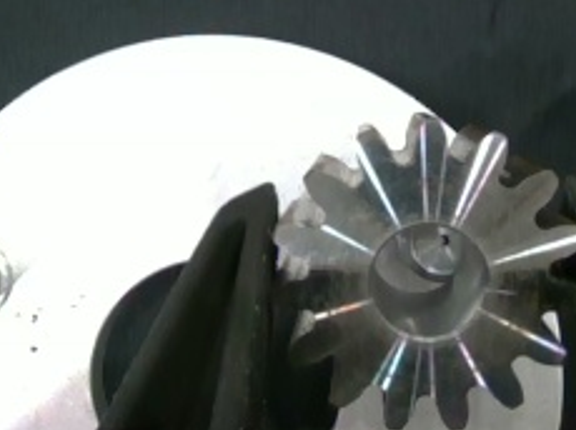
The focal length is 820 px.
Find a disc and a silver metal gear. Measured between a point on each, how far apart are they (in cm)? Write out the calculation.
Disc: pixel (88, 183), depth ≈ 15.6 cm
Silver metal gear: pixel (416, 246), depth ≈ 10.5 cm
Gap in the image plane ≈ 6.0 cm
Depth gap = 15.6 − 10.5 = 5.1 cm
Total distance = √(gap in the image plane² + depth gap²) = √(6.0² + 5.1²) = 7.9 cm
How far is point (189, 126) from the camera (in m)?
0.155
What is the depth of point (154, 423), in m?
0.083
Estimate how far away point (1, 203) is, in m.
0.157
